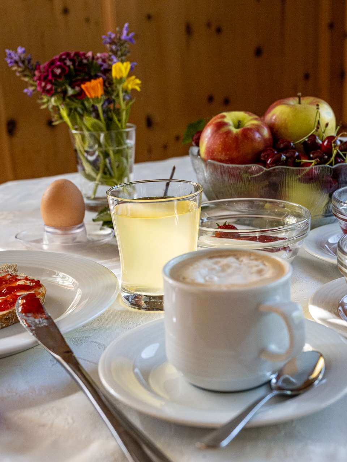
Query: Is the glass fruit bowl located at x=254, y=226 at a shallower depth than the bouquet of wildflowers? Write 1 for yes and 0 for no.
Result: 1
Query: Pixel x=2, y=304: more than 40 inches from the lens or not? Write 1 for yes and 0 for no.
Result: 0
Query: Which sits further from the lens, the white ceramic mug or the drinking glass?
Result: The drinking glass.
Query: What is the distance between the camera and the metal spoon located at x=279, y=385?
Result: 19.2 inches.
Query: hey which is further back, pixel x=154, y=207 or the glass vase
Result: The glass vase.
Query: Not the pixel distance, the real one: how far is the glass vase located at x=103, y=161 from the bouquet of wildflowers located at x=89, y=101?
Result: 3.0 inches.
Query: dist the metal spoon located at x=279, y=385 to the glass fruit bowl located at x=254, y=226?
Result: 11.5 inches.
